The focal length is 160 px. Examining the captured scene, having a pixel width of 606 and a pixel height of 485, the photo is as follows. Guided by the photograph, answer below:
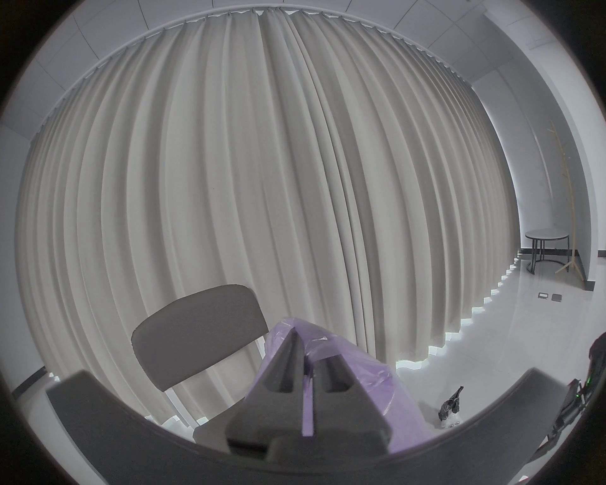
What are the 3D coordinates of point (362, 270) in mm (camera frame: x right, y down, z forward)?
(229, 101, 594)

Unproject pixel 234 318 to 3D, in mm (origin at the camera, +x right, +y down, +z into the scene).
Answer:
(-212, 237, 465)

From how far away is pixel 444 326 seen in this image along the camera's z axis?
0.734 m

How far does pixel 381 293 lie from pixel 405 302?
20.7 cm

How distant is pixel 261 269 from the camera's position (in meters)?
0.567

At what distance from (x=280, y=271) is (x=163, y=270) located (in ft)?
1.472

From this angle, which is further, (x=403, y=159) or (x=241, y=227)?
(x=403, y=159)

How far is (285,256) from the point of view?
58.2 centimetres

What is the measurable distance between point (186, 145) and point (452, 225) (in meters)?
1.370

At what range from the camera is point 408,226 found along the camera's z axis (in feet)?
2.287

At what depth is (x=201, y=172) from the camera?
549 millimetres

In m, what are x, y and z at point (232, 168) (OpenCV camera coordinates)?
(-0.247, -0.264, 0.522)

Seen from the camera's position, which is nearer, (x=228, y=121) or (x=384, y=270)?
(x=228, y=121)

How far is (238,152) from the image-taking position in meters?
0.537

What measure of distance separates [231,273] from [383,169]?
78.9 cm

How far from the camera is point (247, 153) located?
552 mm

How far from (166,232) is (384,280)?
0.877 meters

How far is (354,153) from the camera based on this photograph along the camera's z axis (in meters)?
0.646

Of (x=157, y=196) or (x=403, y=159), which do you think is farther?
(x=403, y=159)

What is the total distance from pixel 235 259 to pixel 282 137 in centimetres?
48.0

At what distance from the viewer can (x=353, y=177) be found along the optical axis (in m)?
0.661
